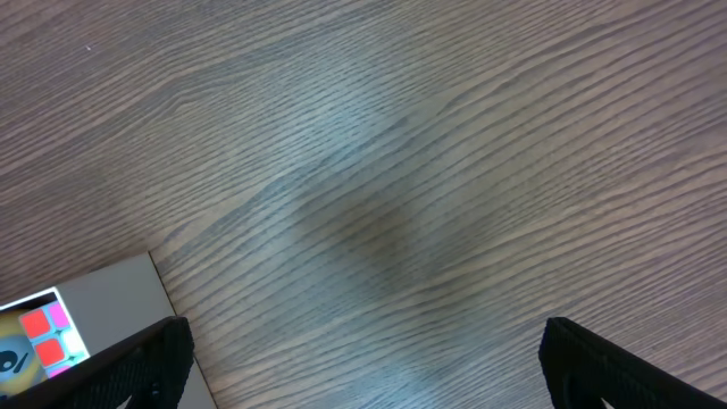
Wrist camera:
For alignment with the round toy at (21, 369), what lateral step should the arm take? A rough figure will do. Don't use digits.
Left: twenty-three centimetres

Where is the round toy at (21, 369) vertically relative to where my hand is pointing, in the wrist camera image? A rough figure will do. Don't use digits.
Down: fourteen centimetres

I need the approach-axis distance from the fingertips to the round toy at (21, 369). A rough figure will do. Don't use digits.
Eleven centimetres

